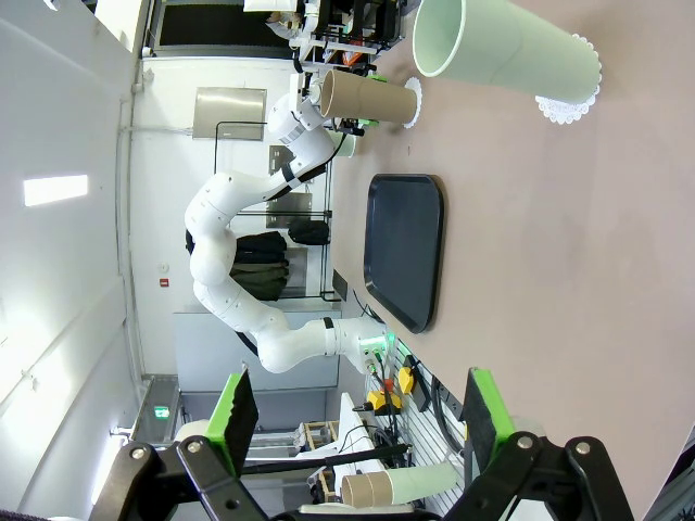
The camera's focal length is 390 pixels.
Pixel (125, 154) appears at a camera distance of 3791 mm.
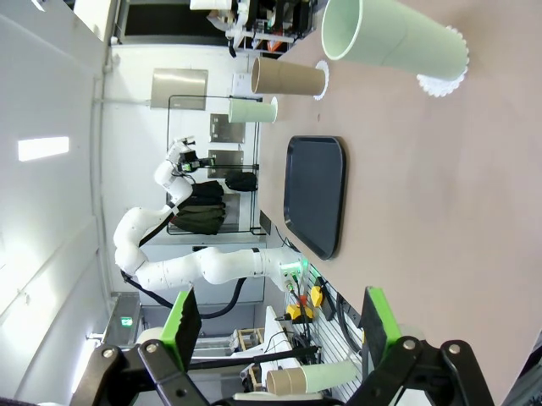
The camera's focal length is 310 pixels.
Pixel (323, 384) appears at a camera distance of 746 mm.
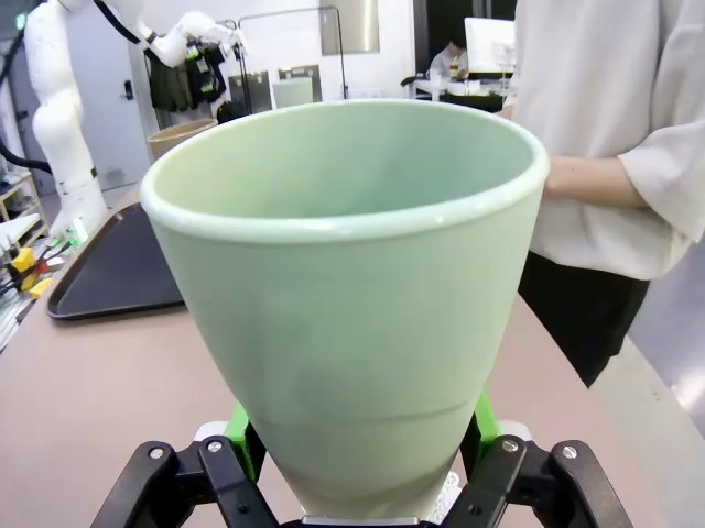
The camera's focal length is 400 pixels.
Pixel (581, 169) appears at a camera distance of 409 mm.
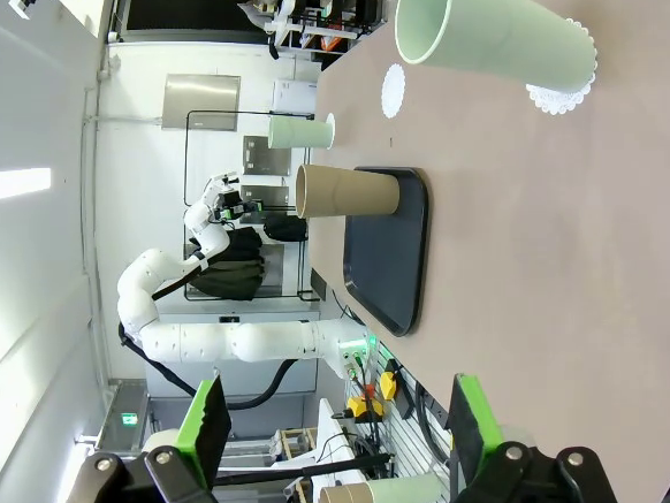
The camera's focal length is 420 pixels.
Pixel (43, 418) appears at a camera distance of 2529 mm.
